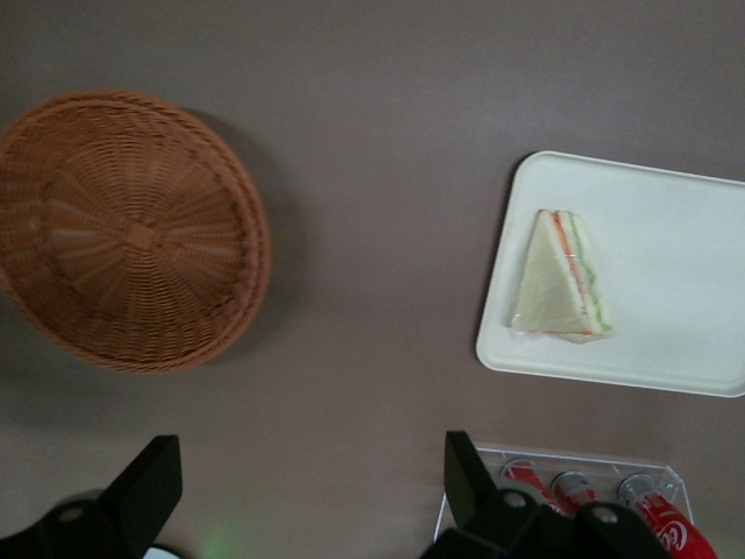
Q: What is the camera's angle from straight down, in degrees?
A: 15
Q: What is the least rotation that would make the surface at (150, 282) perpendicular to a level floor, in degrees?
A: 85
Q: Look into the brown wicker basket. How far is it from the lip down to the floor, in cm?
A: 4.7
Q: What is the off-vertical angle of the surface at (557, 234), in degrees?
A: 87
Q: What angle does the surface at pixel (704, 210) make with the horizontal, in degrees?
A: 0
